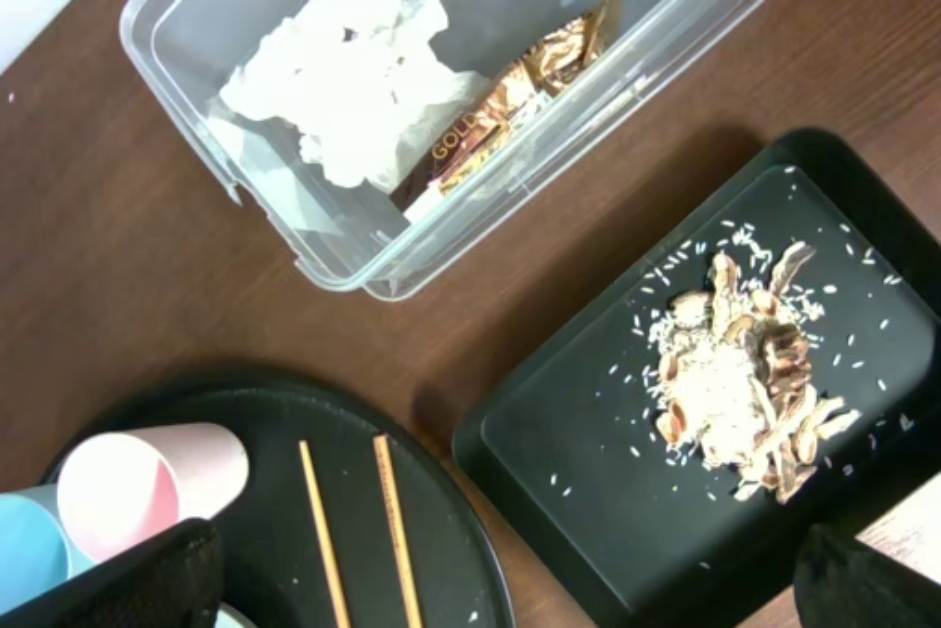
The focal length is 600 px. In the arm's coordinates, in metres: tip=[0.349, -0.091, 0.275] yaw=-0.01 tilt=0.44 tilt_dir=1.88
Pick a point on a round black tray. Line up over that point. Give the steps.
Round black tray: at (277, 409)
Where the gripper would land: (573, 383)
Gap right in the image ≈ -0.195 m
Gap up in the image ≈ -0.020 m
Image right, in the arm's axes = (cos(yaw), sin(yaw)) = (cos(-0.01), sin(-0.01)) = (1.000, -0.010)
Image up, in the arm's axes = (-sin(yaw), cos(yaw)) = (0.010, 1.000)
Move = gap right × image right + gap up × image up = -0.195 × (1.000, -0.010) + (-0.020) × (0.010, 1.000) = (-0.195, -0.018) m
Goal = tip + move = (0.349, -0.091) + (-0.195, -0.018) = (0.154, -0.109) m
Distance to move = √((-0.195)² + (-0.018)²) = 0.196 m
Lined up before moving (within 0.02 m)? 0.196 ≥ 0.02, so no
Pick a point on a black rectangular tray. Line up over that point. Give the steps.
Black rectangular tray: at (669, 556)
Where the gripper would land: (573, 383)
Gap right in the image ≈ 0.059 m
Gap up in the image ≈ -0.105 m
Image right, in the arm's axes = (cos(yaw), sin(yaw)) = (cos(-0.01), sin(-0.01)) = (1.000, -0.010)
Image up, in the arm's axes = (-sin(yaw), cos(yaw)) = (0.010, 1.000)
Move = gap right × image right + gap up × image up = 0.059 × (1.000, -0.010) + (-0.105) × (0.010, 1.000) = (0.058, -0.106) m
Goal = tip + move = (0.349, -0.091) + (0.058, -0.106) = (0.407, -0.197) m
Distance to move = √(0.058² + (-0.106)²) = 0.121 m
Lined up before moving (within 0.02 m)? 0.121 ≥ 0.02, so no
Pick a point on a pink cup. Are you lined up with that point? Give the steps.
Pink cup: at (153, 476)
Where the gripper would land: (573, 383)
Gap right in the image ≈ -0.243 m
Gap up in the image ≈ -0.053 m
Image right, in the arm's axes = (cos(yaw), sin(yaw)) = (cos(-0.01), sin(-0.01)) = (1.000, -0.010)
Image up, in the arm's axes = (-sin(yaw), cos(yaw)) = (0.010, 1.000)
Move = gap right × image right + gap up × image up = -0.243 × (1.000, -0.010) + (-0.053) × (0.010, 1.000) = (-0.244, -0.051) m
Goal = tip + move = (0.349, -0.091) + (-0.244, -0.051) = (0.105, -0.142) m
Distance to move = √((-0.244)² + (-0.051)²) = 0.249 m
Lined up (within 0.02 m)? 0.249 ≥ 0.02, so no
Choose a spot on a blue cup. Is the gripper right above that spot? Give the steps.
Blue cup: at (17, 556)
Where the gripper would land: (573, 383)
Gap right in the image ≈ -0.341 m
Gap up in the image ≈ -0.108 m
Image right, in the arm's axes = (cos(yaw), sin(yaw)) = (cos(-0.01), sin(-0.01)) = (1.000, -0.010)
Image up, in the arm's axes = (-sin(yaw), cos(yaw)) = (0.010, 1.000)
Move = gap right × image right + gap up × image up = -0.341 × (1.000, -0.010) + (-0.108) × (0.010, 1.000) = (-0.342, -0.105) m
Goal = tip + move = (0.349, -0.091) + (-0.342, -0.105) = (0.007, -0.196) m
Distance to move = √((-0.342)² + (-0.105)²) = 0.358 m
Lined up (within 0.02 m)? 0.358 ≥ 0.02, so no
